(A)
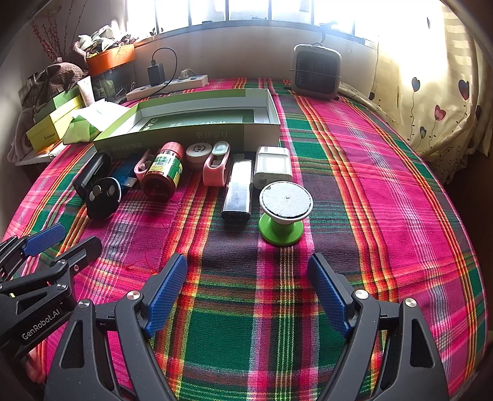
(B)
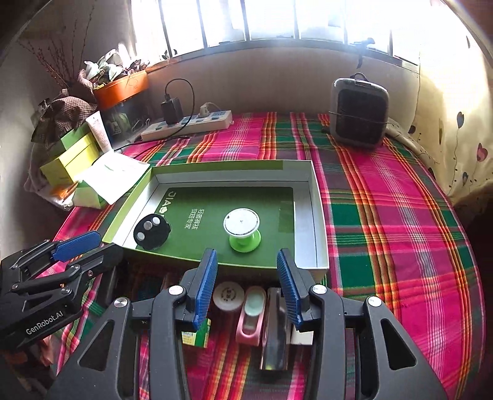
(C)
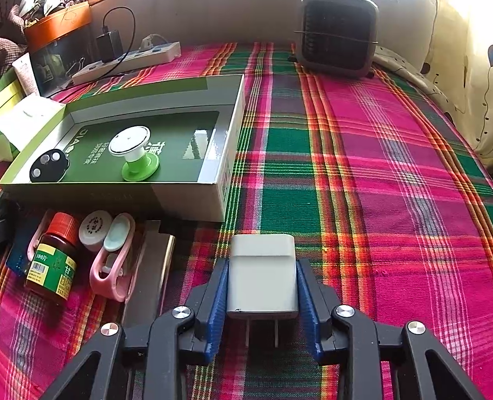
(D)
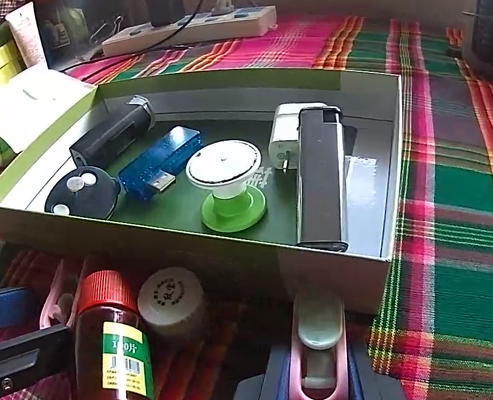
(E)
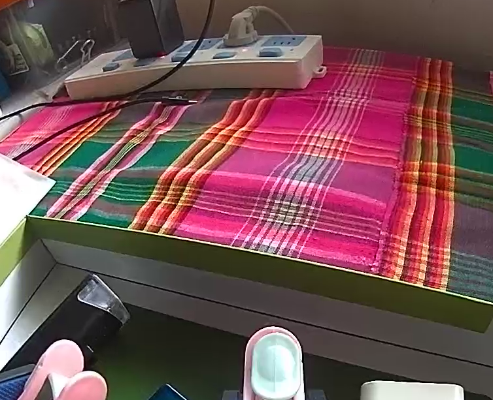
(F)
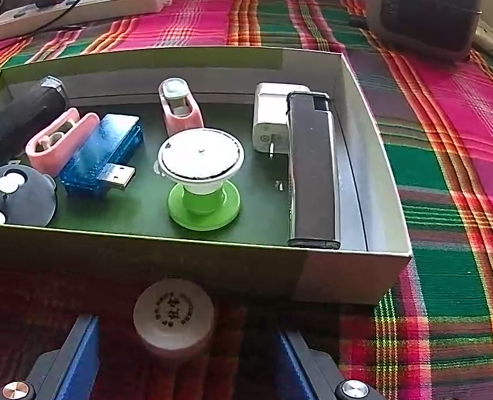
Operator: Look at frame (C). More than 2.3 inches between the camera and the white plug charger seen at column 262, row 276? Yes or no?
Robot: Yes
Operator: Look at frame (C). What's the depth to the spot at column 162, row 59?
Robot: 15 inches
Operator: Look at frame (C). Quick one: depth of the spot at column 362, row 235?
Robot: 5 inches
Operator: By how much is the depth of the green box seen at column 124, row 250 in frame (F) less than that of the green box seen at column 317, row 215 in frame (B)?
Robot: 3 inches
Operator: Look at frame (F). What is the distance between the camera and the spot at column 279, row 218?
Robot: 6 inches
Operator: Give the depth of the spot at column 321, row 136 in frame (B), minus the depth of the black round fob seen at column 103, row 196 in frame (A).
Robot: 9 inches
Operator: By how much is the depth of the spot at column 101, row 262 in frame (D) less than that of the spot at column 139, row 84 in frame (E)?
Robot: 8 inches
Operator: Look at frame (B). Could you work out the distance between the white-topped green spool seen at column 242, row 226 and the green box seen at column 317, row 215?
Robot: 3 inches
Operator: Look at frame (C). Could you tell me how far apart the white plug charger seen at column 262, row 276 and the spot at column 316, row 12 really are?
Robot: 13 inches
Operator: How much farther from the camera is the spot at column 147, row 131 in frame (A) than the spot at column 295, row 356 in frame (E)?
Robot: 3 inches
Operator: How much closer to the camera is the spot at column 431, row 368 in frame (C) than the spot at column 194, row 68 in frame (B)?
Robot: 17 inches
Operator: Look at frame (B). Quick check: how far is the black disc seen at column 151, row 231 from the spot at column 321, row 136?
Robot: 14 inches
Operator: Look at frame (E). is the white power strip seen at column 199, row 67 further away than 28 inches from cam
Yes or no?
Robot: No
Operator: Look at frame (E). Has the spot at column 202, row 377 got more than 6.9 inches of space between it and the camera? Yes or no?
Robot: No
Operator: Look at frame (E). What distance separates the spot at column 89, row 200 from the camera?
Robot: 9 inches
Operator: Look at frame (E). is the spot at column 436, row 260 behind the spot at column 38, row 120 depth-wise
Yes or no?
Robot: No
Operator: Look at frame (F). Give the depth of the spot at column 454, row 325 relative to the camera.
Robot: 5 inches
